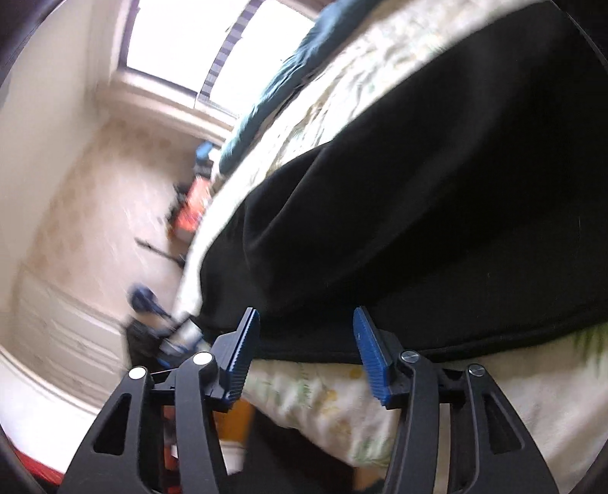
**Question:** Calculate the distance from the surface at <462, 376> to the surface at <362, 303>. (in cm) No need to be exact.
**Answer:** Around 8 centimetres, point to point.

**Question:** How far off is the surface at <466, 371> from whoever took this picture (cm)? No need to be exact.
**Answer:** Close to 6 centimetres.

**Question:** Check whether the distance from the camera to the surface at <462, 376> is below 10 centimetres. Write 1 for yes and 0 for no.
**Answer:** 1

